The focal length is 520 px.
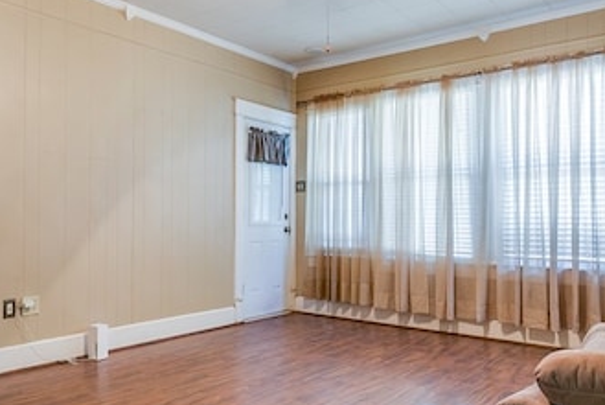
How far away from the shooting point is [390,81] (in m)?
5.57

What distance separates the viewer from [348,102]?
579 cm

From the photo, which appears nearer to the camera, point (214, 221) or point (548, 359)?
point (548, 359)

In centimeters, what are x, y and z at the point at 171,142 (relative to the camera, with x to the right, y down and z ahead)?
(-122, -55, 470)

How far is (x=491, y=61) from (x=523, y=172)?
1061mm

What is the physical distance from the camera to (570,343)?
4614 millimetres

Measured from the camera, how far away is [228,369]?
3.75 m

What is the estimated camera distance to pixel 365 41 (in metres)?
5.41

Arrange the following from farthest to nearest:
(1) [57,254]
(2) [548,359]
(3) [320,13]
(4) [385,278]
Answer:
(4) [385,278] → (3) [320,13] → (1) [57,254] → (2) [548,359]

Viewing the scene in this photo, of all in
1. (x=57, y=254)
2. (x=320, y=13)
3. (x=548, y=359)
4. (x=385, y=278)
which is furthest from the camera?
(x=385, y=278)

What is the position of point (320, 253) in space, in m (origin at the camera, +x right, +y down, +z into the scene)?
(0.17, 0.56, 5.88)

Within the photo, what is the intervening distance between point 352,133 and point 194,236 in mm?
2051

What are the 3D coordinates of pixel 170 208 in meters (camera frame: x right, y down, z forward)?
(-1.23, 0.06, 4.67)

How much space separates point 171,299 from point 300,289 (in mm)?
1847

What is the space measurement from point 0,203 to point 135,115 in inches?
55.0

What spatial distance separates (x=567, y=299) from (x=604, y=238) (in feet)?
1.85

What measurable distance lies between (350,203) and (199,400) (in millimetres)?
3067

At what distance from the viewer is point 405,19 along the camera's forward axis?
4.84 meters

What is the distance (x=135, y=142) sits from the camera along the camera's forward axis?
435 cm

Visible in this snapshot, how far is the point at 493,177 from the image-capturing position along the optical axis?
4925mm

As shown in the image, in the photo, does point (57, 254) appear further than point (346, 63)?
No

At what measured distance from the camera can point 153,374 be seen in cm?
352
